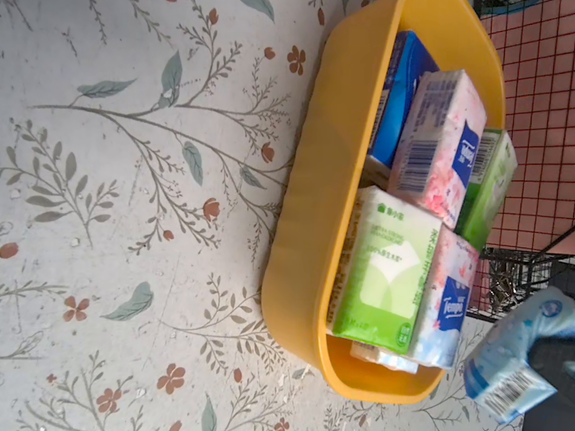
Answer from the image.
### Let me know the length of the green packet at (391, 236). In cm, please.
It comes to about 6.9 cm.

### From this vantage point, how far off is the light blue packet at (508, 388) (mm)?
235 mm or so.

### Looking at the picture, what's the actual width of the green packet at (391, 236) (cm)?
The green packet at (391, 236): about 4.8 cm.

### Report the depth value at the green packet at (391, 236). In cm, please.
Looks like 20.1 cm.

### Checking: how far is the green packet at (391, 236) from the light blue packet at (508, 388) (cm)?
~11.8 cm

